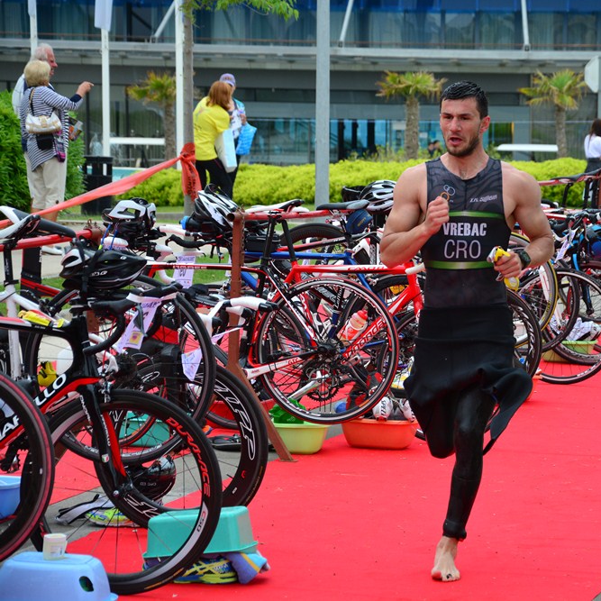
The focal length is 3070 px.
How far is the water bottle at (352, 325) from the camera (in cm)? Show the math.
Edge pixels: (365, 310), (341, 340)
Physical span across the view ≈ 18.5 cm
Span in pixels = √((365 − 341)² + (340 − 310)²) = 38 px
Depth = focal length × physical span / span in pixels = 3070 × 18.5 / 38 = 1494.6 cm
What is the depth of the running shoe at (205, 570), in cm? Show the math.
Edge pixels: (174, 580), (237, 580)
Physical span across the view ≈ 21.4 cm
Span in pixels = 237 − 174 = 63 px
Depth = focal length × physical span / span in pixels = 3070 × 21.4 / 63 = 1042.8 cm
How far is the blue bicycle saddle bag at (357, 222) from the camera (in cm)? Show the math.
Edge pixels: (346, 222), (372, 222)
Physical span across the view ≈ 13.3 cm
Span in pixels = 372 − 346 = 26 px
Depth = focal length × physical span / span in pixels = 3070 × 13.3 / 26 = 1570.4 cm
